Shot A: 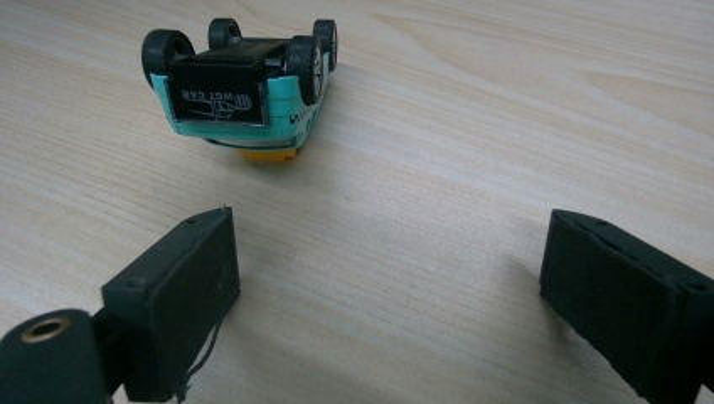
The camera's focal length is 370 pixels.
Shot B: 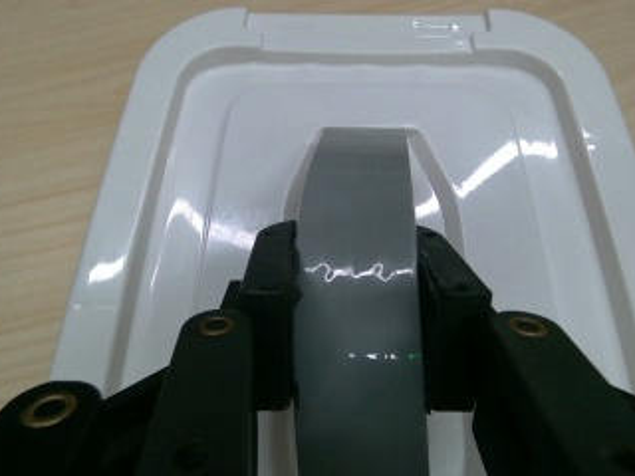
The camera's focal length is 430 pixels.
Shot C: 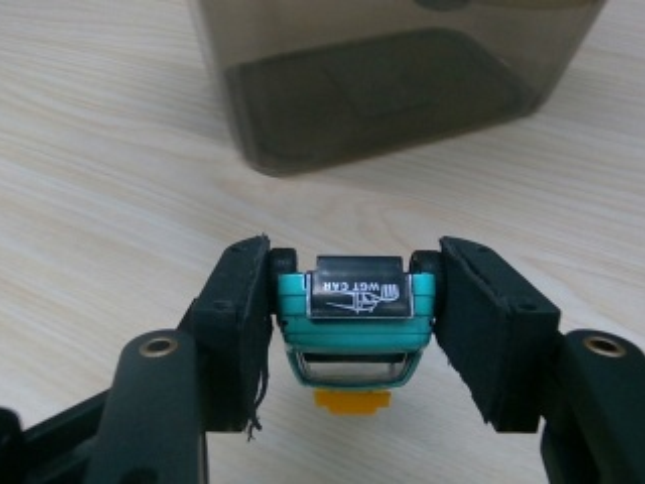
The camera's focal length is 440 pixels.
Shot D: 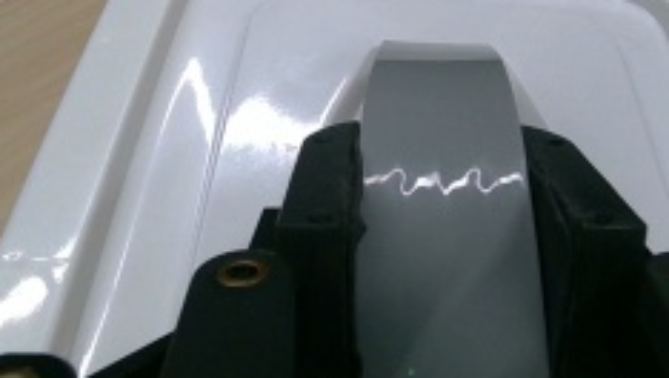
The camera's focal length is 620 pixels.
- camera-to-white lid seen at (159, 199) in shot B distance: 16.7 cm.
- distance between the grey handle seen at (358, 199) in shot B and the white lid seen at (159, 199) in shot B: 9.7 cm.
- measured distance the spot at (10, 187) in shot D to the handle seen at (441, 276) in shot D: 33.9 cm.
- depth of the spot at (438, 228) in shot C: 21.7 cm.
